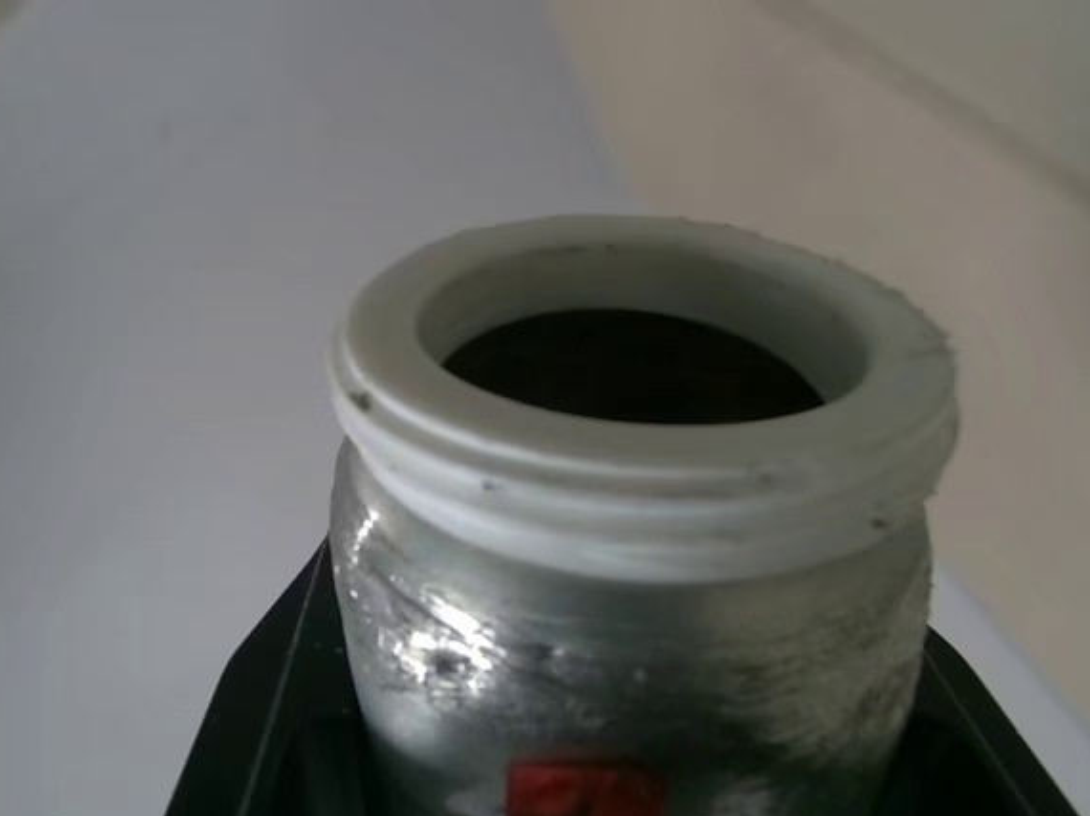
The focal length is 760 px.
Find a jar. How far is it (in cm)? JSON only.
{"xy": [612, 558], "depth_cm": 5.1}
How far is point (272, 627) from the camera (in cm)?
6.9
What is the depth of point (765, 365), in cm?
6.6
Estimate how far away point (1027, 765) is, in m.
0.06
